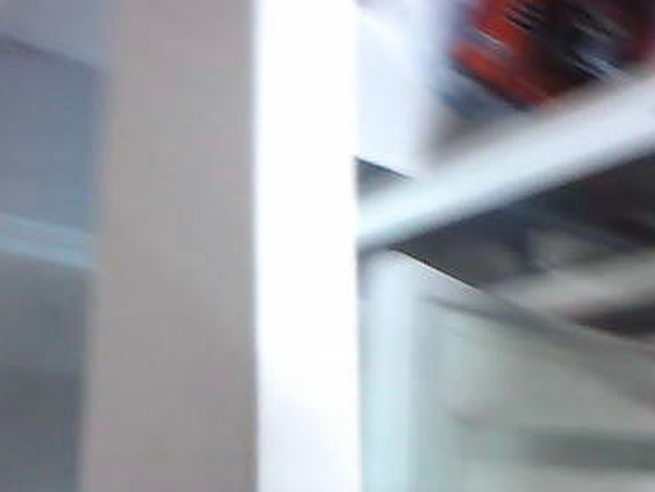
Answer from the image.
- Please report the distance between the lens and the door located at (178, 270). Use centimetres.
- 12.9 centimetres
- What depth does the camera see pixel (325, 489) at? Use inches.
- 4.4 inches
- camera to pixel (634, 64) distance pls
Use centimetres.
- 74.8 centimetres
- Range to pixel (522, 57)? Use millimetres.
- 712 millimetres
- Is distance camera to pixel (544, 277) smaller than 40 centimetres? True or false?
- false
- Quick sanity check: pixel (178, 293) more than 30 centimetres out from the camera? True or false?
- false
